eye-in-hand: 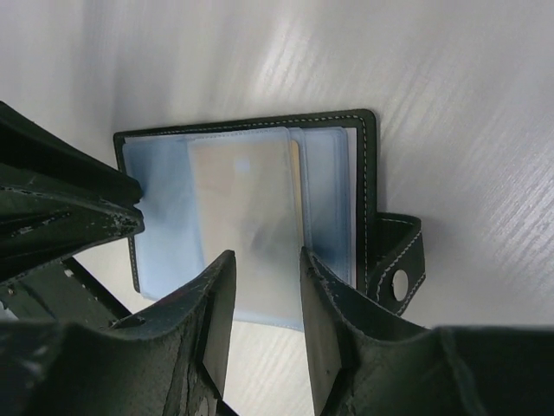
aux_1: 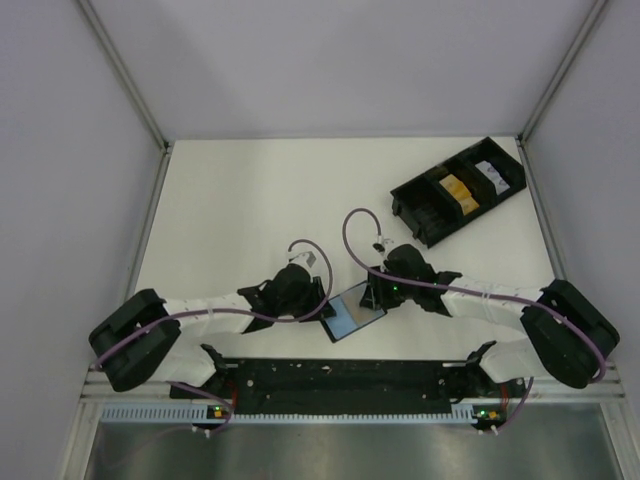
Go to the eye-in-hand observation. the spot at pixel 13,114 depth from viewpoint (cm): 16
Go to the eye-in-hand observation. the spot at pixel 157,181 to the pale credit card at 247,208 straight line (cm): 6
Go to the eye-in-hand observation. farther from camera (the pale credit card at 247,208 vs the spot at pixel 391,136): pale credit card at 247,208
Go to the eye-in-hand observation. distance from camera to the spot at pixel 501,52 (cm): 11
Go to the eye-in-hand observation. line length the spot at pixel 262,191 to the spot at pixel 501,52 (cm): 10
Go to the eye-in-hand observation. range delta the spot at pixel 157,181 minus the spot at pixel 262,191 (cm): 4
